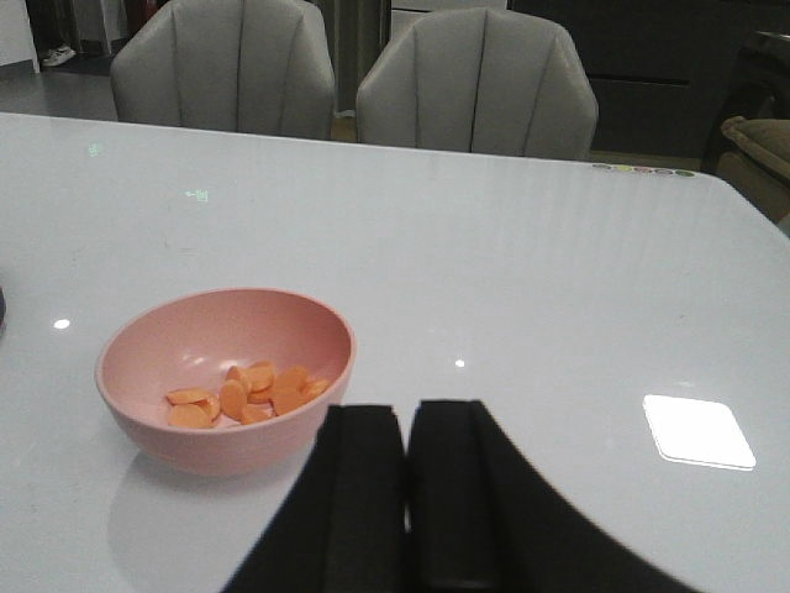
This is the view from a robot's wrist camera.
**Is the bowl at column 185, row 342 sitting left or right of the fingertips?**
Left, as far as I can tell.

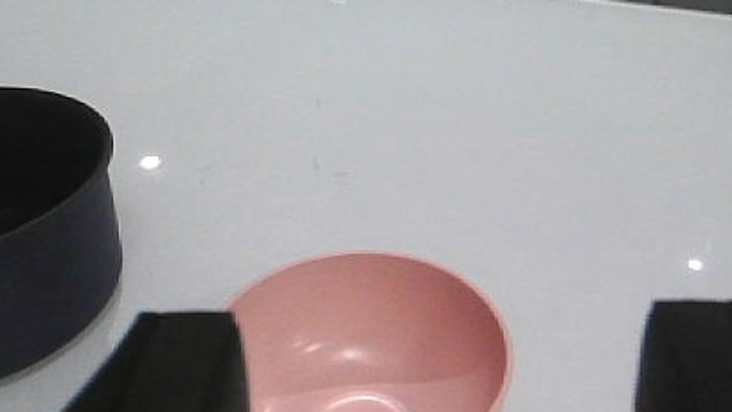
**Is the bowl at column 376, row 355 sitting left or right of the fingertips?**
Left, as far as I can tell.

